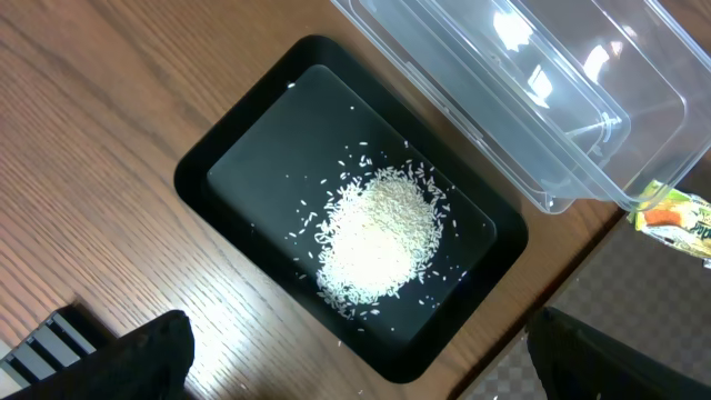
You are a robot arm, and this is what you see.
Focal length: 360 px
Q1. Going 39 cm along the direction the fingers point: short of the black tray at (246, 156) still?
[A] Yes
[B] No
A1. [B] No

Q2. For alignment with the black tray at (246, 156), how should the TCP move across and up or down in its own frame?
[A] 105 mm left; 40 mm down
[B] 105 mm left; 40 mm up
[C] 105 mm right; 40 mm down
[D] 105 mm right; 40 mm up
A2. [A] 105 mm left; 40 mm down

